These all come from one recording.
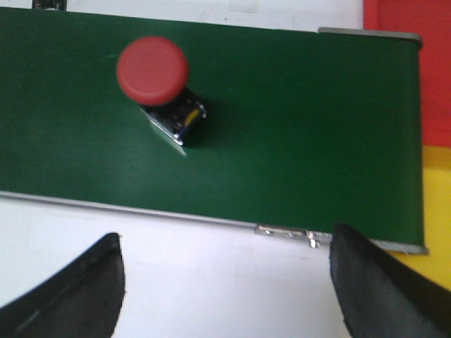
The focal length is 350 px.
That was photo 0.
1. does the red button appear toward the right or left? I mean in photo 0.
left
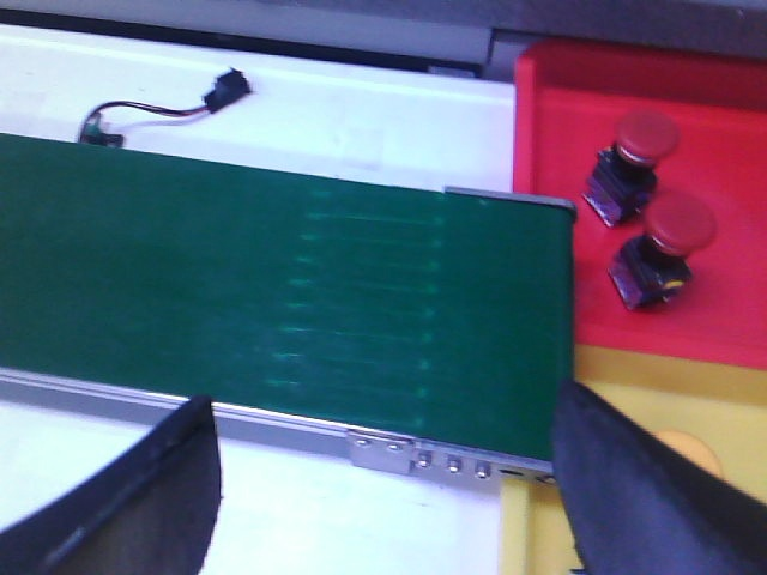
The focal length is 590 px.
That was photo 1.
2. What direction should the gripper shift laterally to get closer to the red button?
right
